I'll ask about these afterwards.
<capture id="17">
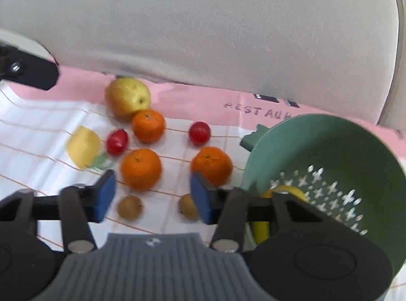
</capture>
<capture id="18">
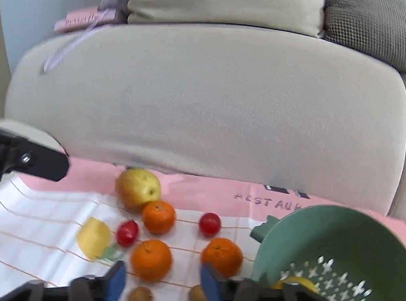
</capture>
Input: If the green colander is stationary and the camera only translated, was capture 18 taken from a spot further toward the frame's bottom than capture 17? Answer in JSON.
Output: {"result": "no"}
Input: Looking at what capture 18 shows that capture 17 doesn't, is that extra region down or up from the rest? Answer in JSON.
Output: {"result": "up"}
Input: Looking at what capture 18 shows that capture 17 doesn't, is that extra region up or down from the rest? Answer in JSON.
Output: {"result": "up"}
